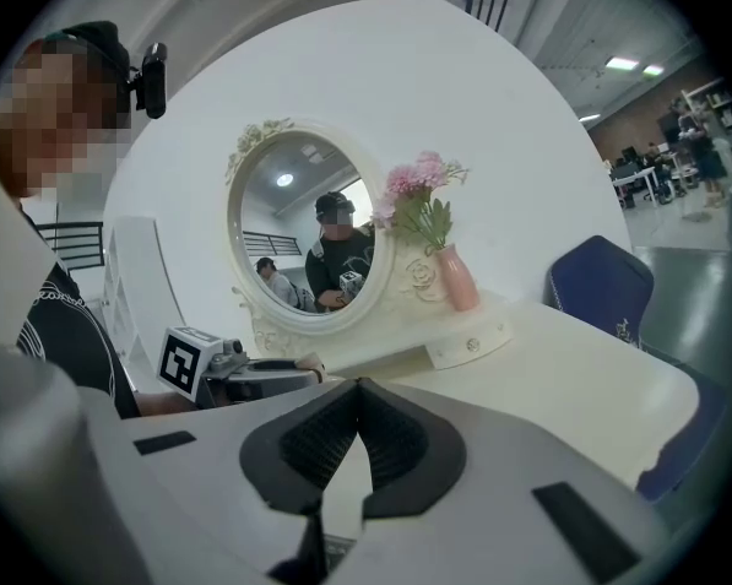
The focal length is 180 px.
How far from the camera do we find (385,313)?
47.6 cm

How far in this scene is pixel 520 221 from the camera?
390mm

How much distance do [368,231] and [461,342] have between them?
1.077 feet

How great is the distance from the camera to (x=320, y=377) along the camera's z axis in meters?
0.199

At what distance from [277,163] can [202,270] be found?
1.707 ft

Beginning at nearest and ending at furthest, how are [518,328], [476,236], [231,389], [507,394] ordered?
[231,389]
[507,394]
[518,328]
[476,236]

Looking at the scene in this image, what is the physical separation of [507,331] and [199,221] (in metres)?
1.044

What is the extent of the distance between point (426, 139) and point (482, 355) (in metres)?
0.517

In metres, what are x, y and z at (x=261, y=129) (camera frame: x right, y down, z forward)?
(-0.320, -0.509, 0.411)

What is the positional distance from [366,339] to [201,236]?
0.741 metres

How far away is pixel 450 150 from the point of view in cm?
37.3

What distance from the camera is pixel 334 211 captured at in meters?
0.460

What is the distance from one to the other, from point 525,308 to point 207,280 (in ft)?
3.462

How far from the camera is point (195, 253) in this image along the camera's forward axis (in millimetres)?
597

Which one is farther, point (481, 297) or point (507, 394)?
point (481, 297)

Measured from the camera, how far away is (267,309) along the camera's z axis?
0.542 m

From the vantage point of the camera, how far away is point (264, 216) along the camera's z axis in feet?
1.659

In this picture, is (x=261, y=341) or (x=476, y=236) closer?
(x=476, y=236)

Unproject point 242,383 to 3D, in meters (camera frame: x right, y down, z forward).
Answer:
(-0.128, 0.096, 0.160)

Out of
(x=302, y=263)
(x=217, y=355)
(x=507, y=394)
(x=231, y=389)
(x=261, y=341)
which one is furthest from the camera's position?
(x=261, y=341)

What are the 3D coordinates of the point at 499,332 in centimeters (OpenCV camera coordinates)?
(26.3, 8.0, 31.9)

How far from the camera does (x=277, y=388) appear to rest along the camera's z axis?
0.559 feet

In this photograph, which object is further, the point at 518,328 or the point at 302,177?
the point at 302,177
